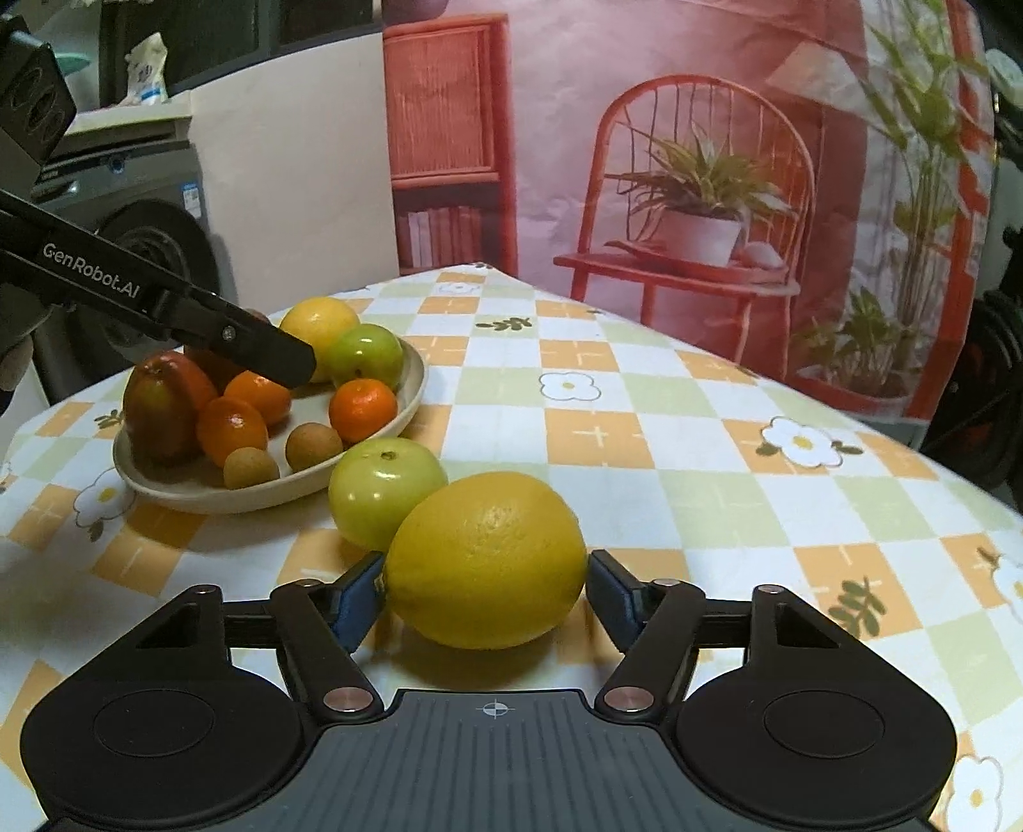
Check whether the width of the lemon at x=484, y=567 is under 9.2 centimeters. yes
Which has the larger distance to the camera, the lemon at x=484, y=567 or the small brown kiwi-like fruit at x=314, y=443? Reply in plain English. The small brown kiwi-like fruit, it's more distant.
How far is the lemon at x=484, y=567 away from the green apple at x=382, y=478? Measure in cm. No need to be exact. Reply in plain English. approx 7 centimeters
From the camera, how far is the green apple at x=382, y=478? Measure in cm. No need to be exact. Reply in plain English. The green apple at x=382, y=478 sits about 17 centimeters away.
